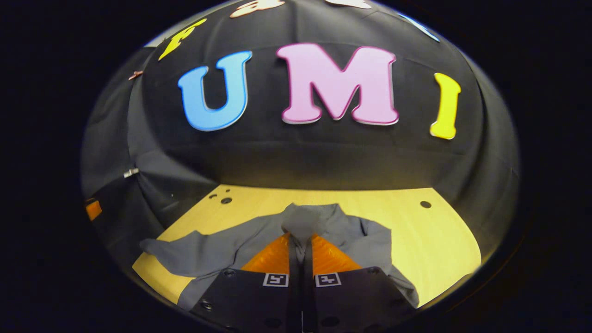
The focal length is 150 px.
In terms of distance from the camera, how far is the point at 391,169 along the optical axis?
491 mm

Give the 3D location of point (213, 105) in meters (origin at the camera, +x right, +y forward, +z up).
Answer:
(-0.288, 0.407, 0.255)

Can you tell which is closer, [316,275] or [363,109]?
[316,275]

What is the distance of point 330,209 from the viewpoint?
1.535 ft

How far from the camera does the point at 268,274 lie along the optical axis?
0.066 m

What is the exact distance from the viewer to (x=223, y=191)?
0.654 m

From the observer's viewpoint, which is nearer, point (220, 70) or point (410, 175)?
point (220, 70)

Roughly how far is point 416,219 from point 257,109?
66.6cm

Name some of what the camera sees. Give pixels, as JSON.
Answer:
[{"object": "table", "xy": [416, 231]}]

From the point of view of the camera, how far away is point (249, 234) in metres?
0.388

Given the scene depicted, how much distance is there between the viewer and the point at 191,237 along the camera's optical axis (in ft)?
1.062

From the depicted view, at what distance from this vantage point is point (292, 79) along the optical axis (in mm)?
349

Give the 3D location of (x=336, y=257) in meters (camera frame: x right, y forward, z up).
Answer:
(0.029, 0.089, -0.074)

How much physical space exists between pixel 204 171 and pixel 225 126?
28.1cm

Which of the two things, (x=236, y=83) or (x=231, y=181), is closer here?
(x=236, y=83)

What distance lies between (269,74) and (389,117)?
395 mm

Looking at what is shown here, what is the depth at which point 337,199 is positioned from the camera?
1.781 ft

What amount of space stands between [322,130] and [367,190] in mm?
347
